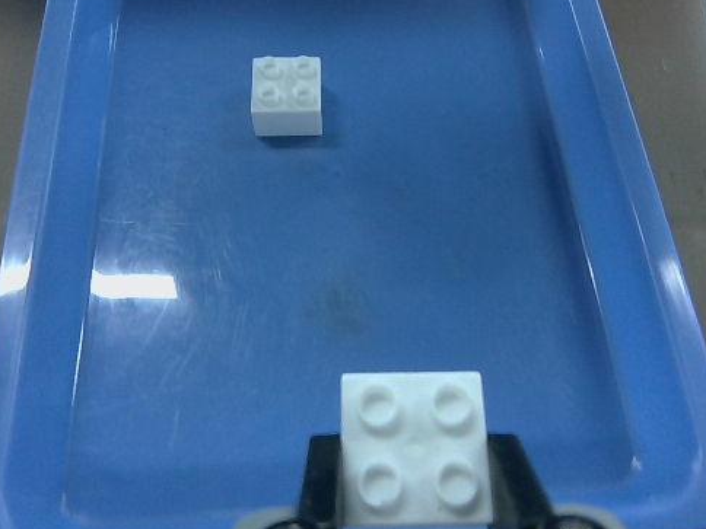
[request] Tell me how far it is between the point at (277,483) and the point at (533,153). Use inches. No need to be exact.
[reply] 7 in
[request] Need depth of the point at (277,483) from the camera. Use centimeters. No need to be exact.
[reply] 26 cm
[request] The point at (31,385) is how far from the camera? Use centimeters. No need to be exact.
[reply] 25 cm
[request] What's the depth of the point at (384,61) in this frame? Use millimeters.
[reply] 343 mm
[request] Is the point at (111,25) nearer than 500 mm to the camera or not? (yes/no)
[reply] yes
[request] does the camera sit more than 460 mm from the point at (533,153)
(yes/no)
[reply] no
